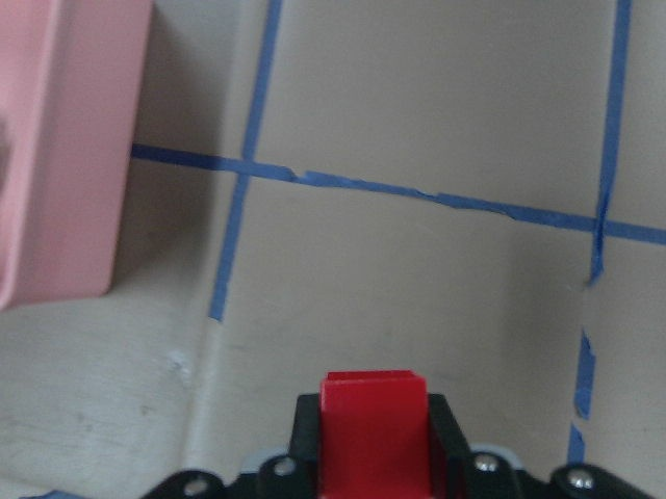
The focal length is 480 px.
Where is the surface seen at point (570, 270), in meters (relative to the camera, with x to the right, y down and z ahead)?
(0.146, 0.016, 0.304)

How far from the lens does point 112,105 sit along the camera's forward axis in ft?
0.972

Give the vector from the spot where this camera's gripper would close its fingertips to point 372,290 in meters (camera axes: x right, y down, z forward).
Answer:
(0.010, -0.031, 0.152)

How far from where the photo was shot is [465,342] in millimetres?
304

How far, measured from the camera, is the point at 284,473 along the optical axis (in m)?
0.109

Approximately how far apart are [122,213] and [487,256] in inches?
9.71

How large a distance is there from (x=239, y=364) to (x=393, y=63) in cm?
22.6

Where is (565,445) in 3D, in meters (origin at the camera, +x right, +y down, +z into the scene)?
(0.138, 0.122, 0.293)

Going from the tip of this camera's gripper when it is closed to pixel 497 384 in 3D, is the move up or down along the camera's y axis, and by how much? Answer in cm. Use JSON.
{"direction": "down", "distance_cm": 2.6}

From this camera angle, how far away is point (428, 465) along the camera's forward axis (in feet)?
0.460

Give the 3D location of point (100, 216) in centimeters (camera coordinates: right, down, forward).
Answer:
(-14.7, -1.8, 29.6)

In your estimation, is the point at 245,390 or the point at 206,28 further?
the point at 206,28

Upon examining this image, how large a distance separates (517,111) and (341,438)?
0.257m

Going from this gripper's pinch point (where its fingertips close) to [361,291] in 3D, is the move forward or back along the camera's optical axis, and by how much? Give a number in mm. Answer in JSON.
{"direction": "forward", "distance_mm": 153}

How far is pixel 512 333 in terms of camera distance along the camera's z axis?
30.3cm

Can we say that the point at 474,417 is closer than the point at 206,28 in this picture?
Yes

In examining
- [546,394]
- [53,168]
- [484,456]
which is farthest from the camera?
[546,394]

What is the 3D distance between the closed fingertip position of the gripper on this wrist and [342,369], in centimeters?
14.9

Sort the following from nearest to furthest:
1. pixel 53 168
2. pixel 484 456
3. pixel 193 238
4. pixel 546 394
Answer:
pixel 484 456, pixel 53 168, pixel 546 394, pixel 193 238

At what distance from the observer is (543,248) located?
30.7 centimetres

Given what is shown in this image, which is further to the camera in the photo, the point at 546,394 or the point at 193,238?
the point at 193,238

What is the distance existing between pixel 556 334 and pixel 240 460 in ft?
0.703

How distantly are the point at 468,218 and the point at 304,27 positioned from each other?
175mm

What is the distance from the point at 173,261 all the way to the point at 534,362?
9.55 inches

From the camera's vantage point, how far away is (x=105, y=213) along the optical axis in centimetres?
30.1

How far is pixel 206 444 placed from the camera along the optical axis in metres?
0.308

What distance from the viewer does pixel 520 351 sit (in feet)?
0.987
